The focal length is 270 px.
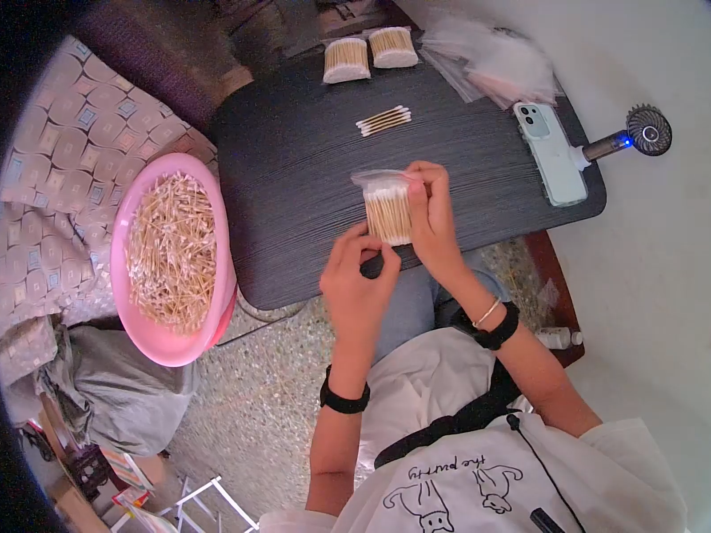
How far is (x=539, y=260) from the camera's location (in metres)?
0.691

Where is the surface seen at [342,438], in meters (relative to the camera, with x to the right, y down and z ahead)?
(-0.025, 0.212, 0.292)

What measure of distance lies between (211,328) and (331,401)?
19.2cm

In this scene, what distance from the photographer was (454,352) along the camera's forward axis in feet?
1.310

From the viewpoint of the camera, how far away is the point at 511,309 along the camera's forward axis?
11.20 inches

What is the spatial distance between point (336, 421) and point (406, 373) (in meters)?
0.128

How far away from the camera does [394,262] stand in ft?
0.945

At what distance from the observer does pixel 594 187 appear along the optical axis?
0.279 m

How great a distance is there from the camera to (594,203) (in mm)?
279

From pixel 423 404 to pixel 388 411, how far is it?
0.176 ft

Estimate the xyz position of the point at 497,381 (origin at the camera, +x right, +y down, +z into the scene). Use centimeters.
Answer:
(20.2, 16.9, 33.3)

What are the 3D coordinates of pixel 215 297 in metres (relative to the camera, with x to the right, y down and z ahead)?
(-0.187, 0.038, 0.325)

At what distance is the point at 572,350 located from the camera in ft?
1.887

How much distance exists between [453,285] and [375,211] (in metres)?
0.118

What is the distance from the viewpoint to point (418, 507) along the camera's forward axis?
0.168 meters

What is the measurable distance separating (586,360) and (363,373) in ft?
2.261

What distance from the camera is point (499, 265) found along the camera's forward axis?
0.763m
